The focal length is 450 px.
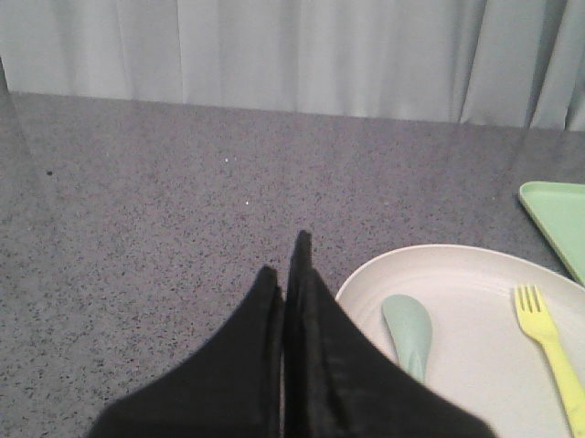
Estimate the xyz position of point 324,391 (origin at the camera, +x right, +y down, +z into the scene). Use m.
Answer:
(0.005, 0.030, 0.070)

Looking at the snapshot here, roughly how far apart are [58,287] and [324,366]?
1.183 ft

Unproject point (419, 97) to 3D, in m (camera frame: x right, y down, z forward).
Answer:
(0.198, -0.160, 0.709)

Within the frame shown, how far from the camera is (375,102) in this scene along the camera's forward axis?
718 mm

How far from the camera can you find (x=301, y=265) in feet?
0.39

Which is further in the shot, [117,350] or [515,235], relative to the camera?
[515,235]

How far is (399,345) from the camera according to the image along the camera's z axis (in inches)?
12.79

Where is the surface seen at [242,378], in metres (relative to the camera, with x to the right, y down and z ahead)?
(-0.008, 0.027, 0.068)

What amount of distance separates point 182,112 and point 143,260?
0.35 metres

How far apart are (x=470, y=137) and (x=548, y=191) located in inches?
6.70

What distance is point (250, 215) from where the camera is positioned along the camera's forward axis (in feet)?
1.55

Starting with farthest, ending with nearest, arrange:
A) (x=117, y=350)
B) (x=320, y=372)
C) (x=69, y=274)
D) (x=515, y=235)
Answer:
(x=515, y=235)
(x=69, y=274)
(x=117, y=350)
(x=320, y=372)

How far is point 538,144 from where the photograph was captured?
665 mm

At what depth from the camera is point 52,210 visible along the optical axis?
0.46 meters

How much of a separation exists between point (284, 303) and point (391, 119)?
646mm

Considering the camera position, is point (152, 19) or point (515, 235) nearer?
point (515, 235)

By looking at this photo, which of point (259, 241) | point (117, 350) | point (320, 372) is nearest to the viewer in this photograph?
point (320, 372)

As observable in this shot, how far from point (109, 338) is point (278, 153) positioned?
33.3cm

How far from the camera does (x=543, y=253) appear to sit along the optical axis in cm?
44.4

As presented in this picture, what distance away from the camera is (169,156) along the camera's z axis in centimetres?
57.5

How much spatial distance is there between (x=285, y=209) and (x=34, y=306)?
245 mm

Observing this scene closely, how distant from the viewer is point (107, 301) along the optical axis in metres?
0.36

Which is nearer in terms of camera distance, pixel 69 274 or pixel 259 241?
pixel 69 274
